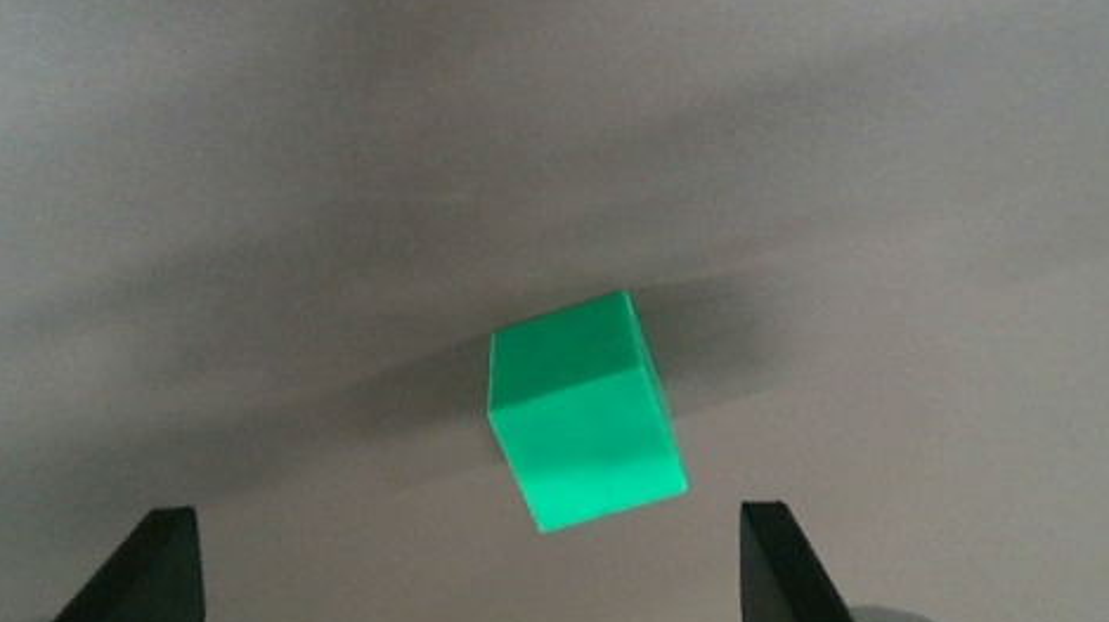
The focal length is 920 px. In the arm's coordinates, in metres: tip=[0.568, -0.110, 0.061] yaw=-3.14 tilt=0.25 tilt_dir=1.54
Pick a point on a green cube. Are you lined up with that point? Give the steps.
Green cube: at (578, 407)
Going straight down, the gripper lands at: (485, 367)
Error right in the image ~ 0.021 m
Error up in the image ~ -0.001 m
Image right, in the arm's axes = (cos(yaw), sin(yaw)) = (cos(-3.14), sin(-3.14)) = (-1.000, -0.002)
Image up, in the arm's axes = (-sin(yaw), cos(yaw)) = (0.002, -1.000)
Move = error right * image right + error up * image up = 0.021 * (-1.000, -0.002) + (-0.001) * (0.002, -1.000) = (-0.021, 0.001) m
Target = tip + move = (0.568, -0.110) + (-0.021, 0.001) = (0.547, -0.109) m
Distance to move = sqrt((-0.021)**2 + 0.001**2) = 0.021 m
Lined up (within 0.02 m)? 0.021 >= 0.02, so no
